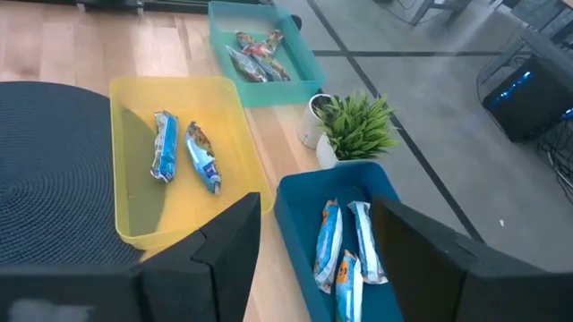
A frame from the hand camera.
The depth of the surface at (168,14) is 25.7 inches.
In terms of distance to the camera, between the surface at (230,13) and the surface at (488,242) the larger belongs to the surface at (488,242).
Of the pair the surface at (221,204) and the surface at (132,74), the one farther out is the surface at (132,74).
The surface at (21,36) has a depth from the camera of 19.7 inches.
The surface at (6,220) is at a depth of 13.4 inches.
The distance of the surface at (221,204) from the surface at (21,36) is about 18.5 inches.
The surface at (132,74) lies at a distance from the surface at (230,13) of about 10.7 inches.
